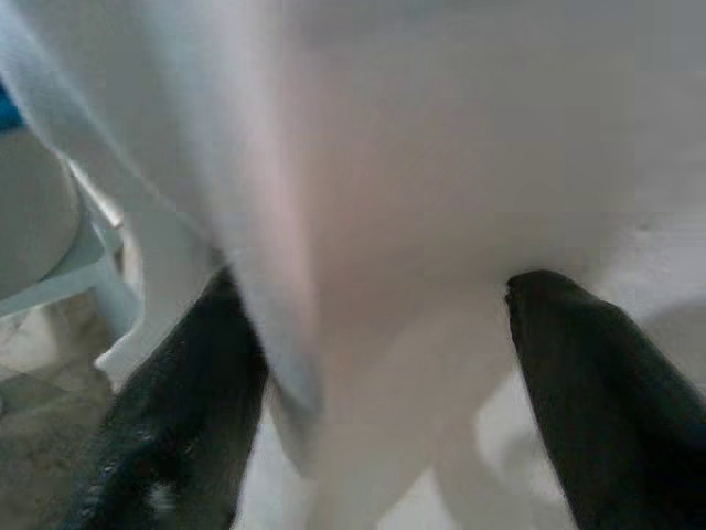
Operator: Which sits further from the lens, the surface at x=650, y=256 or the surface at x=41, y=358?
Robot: the surface at x=41, y=358
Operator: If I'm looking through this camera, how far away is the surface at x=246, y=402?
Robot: 2.8 in
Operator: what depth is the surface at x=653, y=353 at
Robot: 2.6 in
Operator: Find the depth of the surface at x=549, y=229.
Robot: 3.6 in
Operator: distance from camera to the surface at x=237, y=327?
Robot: 2.7 in
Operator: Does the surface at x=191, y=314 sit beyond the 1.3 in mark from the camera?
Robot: yes
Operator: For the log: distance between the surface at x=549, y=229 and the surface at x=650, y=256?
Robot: 0.9 in
